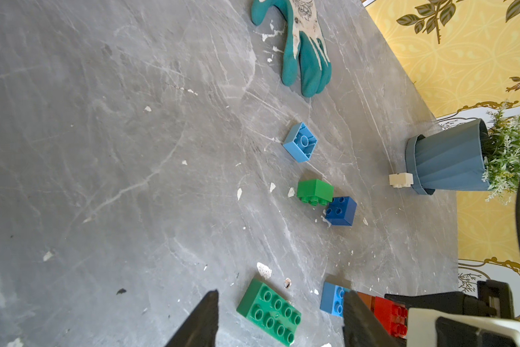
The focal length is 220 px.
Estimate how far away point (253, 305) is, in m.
0.20
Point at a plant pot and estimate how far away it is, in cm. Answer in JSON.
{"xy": [448, 163], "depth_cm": 44.3}
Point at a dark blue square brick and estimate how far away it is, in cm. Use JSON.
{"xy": [340, 211], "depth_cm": 29.0}
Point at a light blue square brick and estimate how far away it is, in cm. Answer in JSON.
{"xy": [300, 146], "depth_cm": 26.7}
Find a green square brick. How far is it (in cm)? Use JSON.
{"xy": [315, 191], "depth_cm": 25.7}
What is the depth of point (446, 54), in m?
0.55
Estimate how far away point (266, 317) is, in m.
0.21
